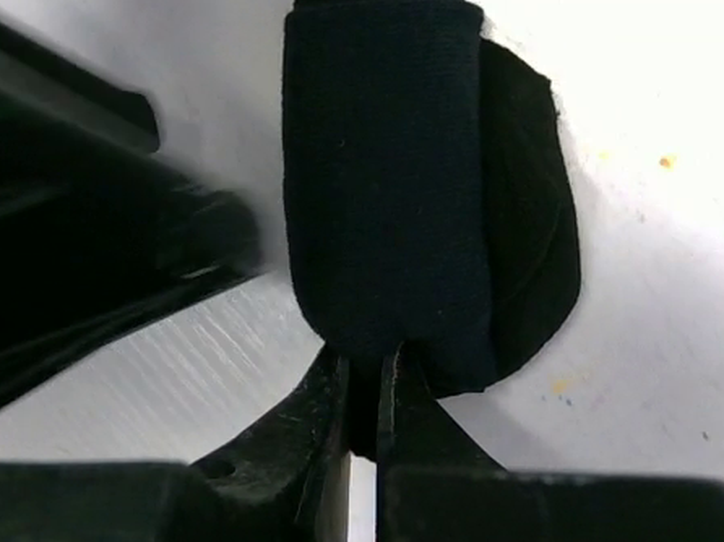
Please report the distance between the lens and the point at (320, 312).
132 mm
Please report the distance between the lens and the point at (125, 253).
93 mm
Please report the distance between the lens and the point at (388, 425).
91 mm
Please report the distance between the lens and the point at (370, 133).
122 mm
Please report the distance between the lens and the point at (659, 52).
140 mm
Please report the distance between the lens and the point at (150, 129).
155 mm
